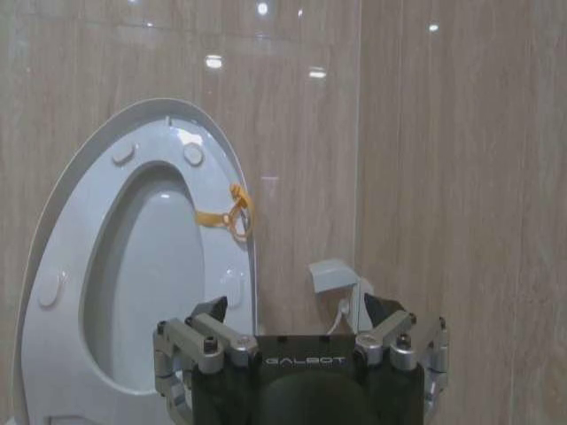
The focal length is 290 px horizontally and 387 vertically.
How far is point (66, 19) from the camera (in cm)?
78.9
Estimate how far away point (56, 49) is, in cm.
78.6
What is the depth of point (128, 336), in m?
0.52
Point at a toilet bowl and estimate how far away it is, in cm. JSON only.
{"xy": [122, 261], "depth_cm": 51.5}
